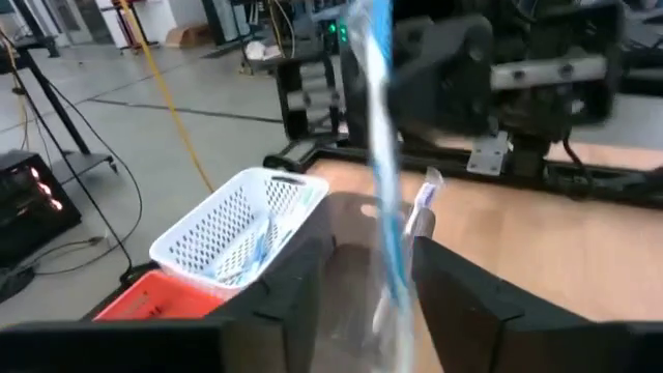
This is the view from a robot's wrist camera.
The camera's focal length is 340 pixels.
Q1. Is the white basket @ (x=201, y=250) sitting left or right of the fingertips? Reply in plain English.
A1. With respect to the fingers, the white basket @ (x=201, y=250) is located on the left.

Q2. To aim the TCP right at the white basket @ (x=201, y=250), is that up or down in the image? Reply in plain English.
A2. To face the white basket @ (x=201, y=250) head-on, the arm should shift in its camera frame down.

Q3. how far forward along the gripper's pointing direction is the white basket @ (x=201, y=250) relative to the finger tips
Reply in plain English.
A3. Moving straight along its axis, the tool tip reaches the level of the white basket @ (x=201, y=250) after 28.3 centimeters.

